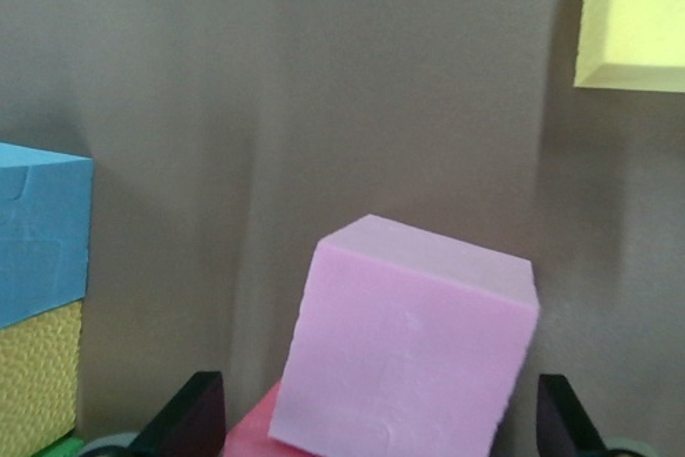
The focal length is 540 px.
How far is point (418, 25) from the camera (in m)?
0.188
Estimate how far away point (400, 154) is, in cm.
19.5
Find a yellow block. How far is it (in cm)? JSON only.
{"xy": [22, 365], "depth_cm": 20.2}
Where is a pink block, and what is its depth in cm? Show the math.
Position in the image: (417, 320)
Edges: (298, 319), (511, 390)
Span in pixels = √((511 − 298)² + (390 − 319)²) = 225 px
Actual span ≈ 5.8 cm
Depth = focal length × actual span ÷ span in pixels = 540 × 5.8 ÷ 225 = 13.9 cm
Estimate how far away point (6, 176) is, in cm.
18.0
